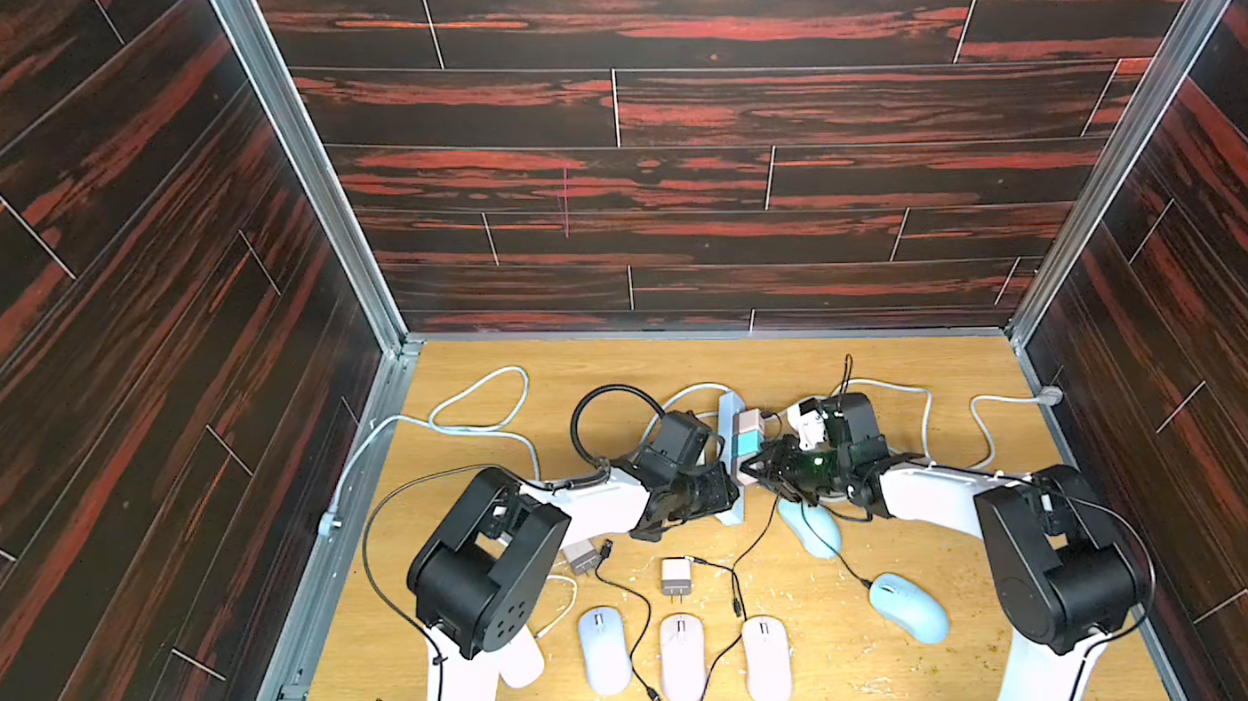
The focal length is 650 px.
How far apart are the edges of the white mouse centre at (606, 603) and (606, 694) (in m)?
0.111
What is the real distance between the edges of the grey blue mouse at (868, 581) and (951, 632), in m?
0.122
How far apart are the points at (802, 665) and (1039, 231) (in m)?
0.803
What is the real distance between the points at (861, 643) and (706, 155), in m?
0.720
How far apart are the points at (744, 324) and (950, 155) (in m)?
0.448
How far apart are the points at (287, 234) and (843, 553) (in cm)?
92.0
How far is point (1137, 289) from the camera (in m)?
0.938
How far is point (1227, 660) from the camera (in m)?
0.797
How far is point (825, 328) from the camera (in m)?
1.231
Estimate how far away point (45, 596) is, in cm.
57.5
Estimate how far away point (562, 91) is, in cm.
88.9
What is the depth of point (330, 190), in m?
1.000
